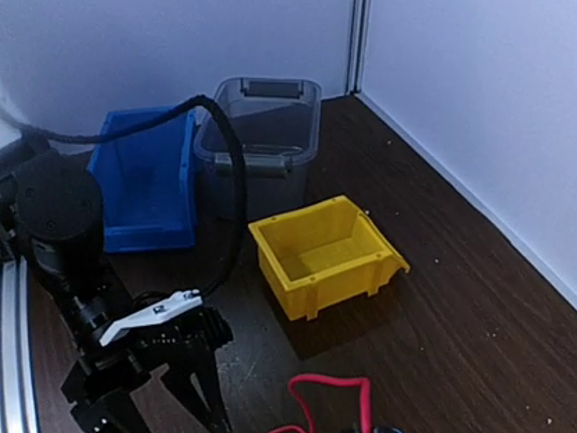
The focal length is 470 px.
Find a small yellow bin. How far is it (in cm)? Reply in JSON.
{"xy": [340, 241], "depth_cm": 68.2}
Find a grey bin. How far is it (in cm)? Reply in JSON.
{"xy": [272, 113], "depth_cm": 81.9}
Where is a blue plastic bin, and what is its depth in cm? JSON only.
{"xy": [142, 171], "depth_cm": 76.0}
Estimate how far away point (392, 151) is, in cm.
88.9
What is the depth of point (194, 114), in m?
0.734
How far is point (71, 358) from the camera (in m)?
0.478
